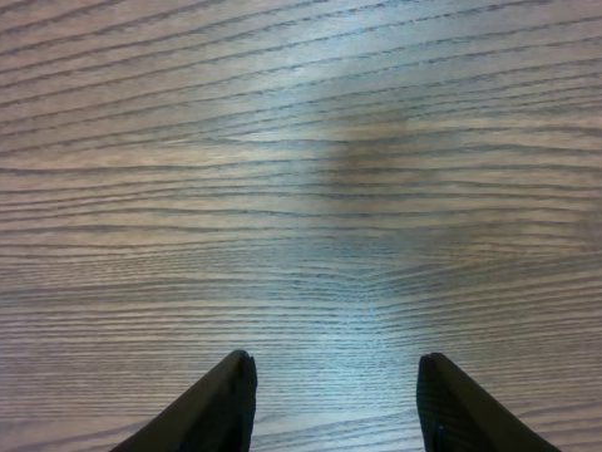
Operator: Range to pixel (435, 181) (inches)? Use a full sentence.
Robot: The distance from the camera to pixel (435, 181) is 7.5 inches.
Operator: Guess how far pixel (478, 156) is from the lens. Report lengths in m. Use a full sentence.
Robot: Looking through the camera, pixel (478, 156) is about 0.185 metres away.
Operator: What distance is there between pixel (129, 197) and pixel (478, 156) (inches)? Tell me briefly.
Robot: Straight-line distance, pixel (129, 197) to pixel (478, 156): 6.9 inches.
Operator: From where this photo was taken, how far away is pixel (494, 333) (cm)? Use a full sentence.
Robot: Relative to the camera, pixel (494, 333) sits at a depth of 21.1 centimetres.
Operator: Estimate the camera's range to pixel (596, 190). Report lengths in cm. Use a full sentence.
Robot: The distance between the lens and pixel (596, 190) is 18.2 centimetres.
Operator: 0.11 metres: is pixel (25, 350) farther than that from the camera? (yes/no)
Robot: Yes.
